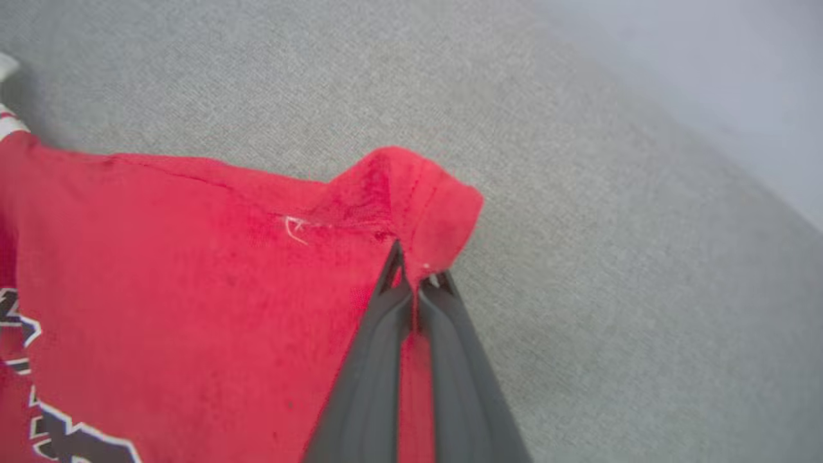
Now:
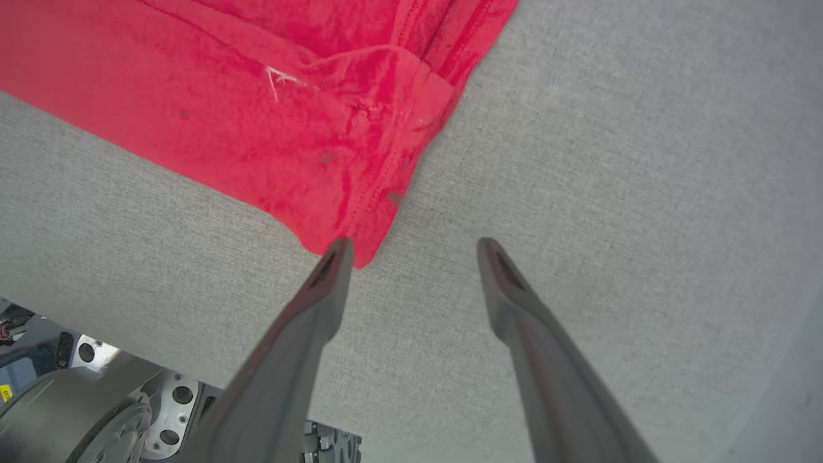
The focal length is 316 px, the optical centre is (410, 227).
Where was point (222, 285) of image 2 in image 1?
out of view
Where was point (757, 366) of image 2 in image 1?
out of view
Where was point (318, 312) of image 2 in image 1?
on the gripper
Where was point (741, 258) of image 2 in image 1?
out of view
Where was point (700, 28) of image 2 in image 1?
[685, 429]
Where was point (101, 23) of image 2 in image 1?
[189, 318]
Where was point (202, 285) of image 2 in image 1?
out of view
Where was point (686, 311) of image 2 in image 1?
out of view
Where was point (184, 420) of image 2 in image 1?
out of view
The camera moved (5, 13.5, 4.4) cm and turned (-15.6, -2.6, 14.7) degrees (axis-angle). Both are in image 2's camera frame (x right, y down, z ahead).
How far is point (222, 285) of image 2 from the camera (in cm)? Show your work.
Match in image 1: out of view, so can't triangulate
Depth ≈ 18.0 cm
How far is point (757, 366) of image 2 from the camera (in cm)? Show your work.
Match in image 1: out of view, so can't triangulate
Depth ≈ 20.0 cm
